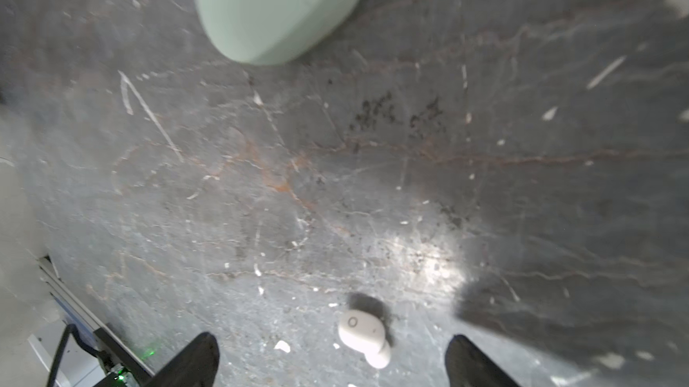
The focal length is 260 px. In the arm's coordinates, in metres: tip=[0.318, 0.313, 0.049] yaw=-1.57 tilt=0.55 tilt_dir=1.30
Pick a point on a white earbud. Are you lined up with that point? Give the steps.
White earbud: pixel (361, 328)
Spot straight below the gripper: (368, 290)
Gap right in the picture ~ 0.000 m
Gap up in the picture ~ -0.015 m
Picture right, in the arm's axes = (cos(yaw), sin(yaw)) = (cos(-1.57), sin(-1.57)) = (0.001, -1.000)
Picture up, in the arm's axes = (-sin(yaw), cos(yaw)) = (1.000, 0.001)
Move = gap right * picture right + gap up * picture up = 0.000 * (0.001, -1.000) + (-0.015) * (1.000, 0.001) = (-0.015, 0.000) m
Goal = tip + move = (0.318, 0.313) + (-0.015, 0.000) = (0.303, 0.313) m
Length of the move = sqrt((-0.015)**2 + 0.000**2) = 0.015 m
Lined up (within 0.02 m)? 0.015 < 0.02, so yes
